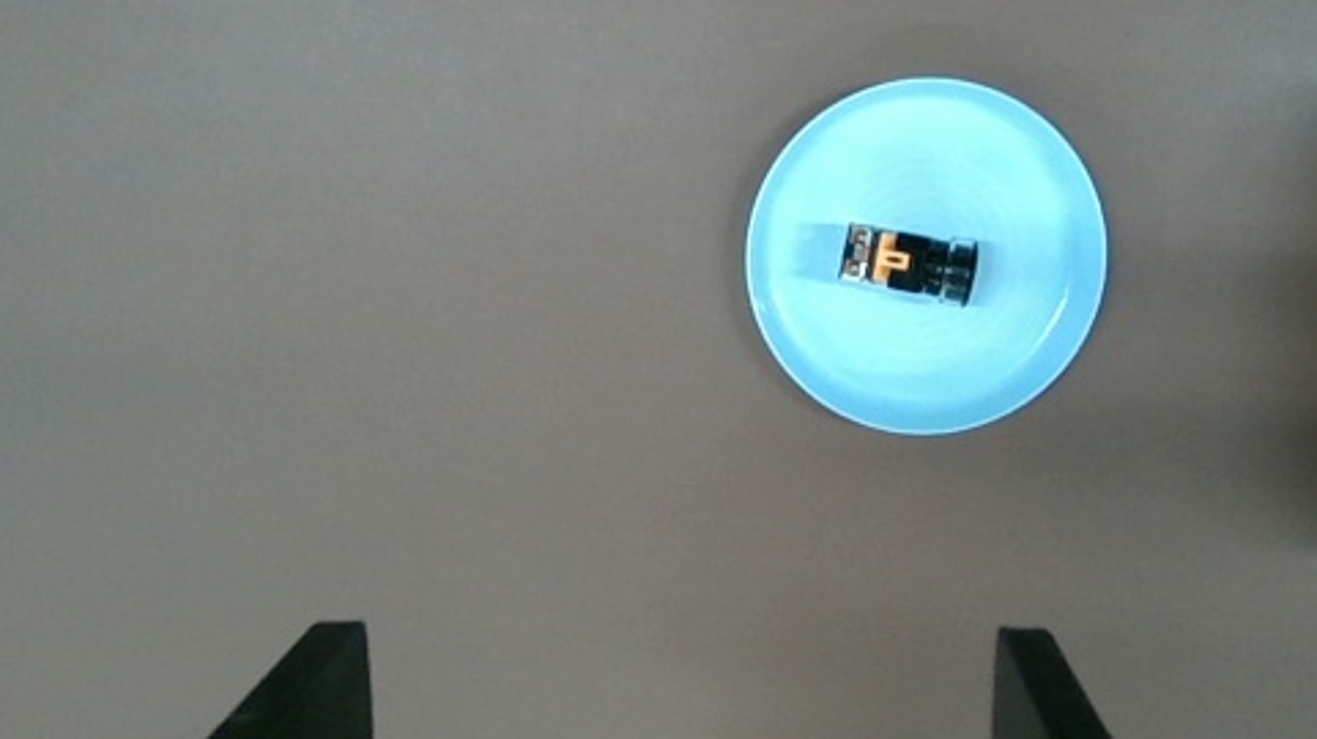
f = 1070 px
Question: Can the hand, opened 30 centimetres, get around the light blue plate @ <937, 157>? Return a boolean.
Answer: true

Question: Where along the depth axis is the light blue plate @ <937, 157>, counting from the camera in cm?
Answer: 55.8

